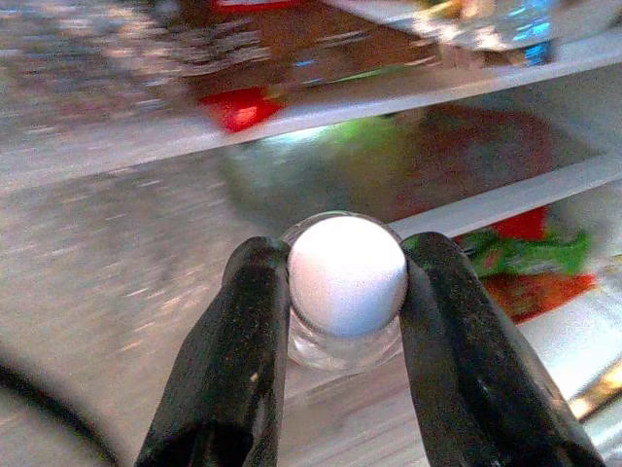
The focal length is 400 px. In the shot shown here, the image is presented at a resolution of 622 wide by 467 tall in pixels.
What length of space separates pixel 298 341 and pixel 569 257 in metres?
0.51

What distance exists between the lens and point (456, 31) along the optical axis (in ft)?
0.68

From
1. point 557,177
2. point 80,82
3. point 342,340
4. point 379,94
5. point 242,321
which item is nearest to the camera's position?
point 242,321

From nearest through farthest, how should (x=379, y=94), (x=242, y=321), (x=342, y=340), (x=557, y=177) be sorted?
(x=242, y=321) → (x=342, y=340) → (x=379, y=94) → (x=557, y=177)

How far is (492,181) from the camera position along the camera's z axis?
469 mm

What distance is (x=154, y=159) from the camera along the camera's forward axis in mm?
201

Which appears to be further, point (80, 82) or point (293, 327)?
point (80, 82)

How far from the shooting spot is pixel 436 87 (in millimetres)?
241

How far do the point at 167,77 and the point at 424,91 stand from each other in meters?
0.14

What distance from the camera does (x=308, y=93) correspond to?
8.91 inches

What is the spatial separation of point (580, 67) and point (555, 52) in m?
0.03

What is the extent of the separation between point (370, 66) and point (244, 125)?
0.241 feet

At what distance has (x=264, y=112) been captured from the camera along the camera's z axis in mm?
209

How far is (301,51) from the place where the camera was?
20.0cm

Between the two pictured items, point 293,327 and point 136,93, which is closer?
point 293,327

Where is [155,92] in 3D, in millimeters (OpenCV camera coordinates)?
(-77, -68, 190)

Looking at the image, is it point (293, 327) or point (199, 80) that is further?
point (199, 80)

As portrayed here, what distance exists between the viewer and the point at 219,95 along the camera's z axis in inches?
8.00

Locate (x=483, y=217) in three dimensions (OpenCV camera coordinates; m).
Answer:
(0.172, -0.016, 0.403)

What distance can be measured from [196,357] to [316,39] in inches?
7.19

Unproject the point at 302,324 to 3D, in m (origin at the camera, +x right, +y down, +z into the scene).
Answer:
(-0.003, 0.021, 0.091)

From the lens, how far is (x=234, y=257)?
0.09 m

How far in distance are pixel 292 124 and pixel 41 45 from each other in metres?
0.12
